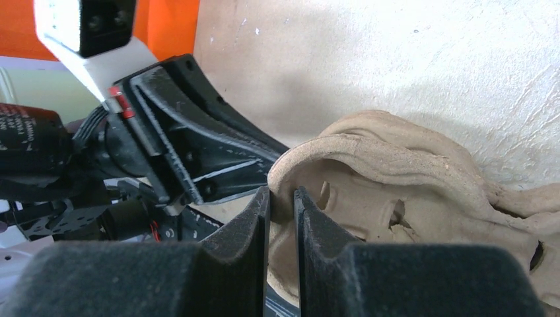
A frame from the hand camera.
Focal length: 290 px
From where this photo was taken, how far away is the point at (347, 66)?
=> 9 inches
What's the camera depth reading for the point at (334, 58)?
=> 10 inches
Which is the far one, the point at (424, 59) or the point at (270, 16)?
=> the point at (270, 16)
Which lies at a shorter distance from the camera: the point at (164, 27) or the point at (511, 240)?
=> the point at (511, 240)
